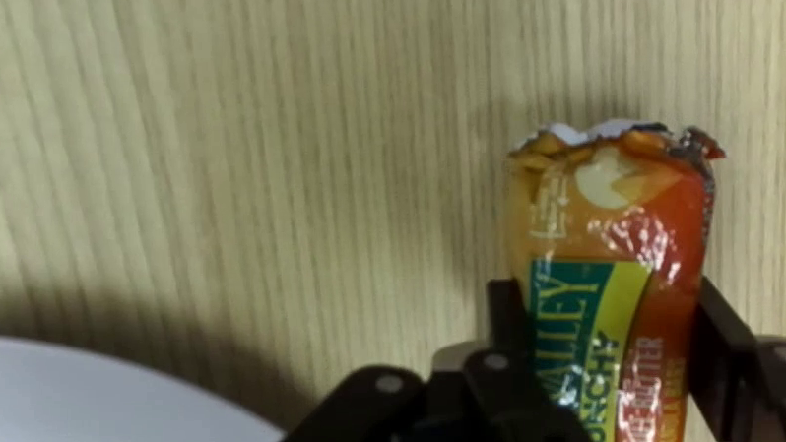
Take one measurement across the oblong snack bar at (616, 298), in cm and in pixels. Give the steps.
True span ~ 3.6 cm
Endpoints: (520, 285), (694, 309)
Span in pixels = sqrt((694 - 520)**2 + (309 - 285)**2) = 176 px
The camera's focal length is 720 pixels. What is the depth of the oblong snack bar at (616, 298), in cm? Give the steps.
Distance from the camera = focal length * true span / span in pixels = 720 * 3.6 / 176 = 14.7 cm
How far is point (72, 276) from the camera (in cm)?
17.8
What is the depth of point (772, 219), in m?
0.195
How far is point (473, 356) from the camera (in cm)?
13.0
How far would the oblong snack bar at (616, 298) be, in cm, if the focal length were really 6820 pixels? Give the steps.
Distance from the camera = focal length * true span / span in pixels = 6820 * 3.6 / 176 = 139.5 cm
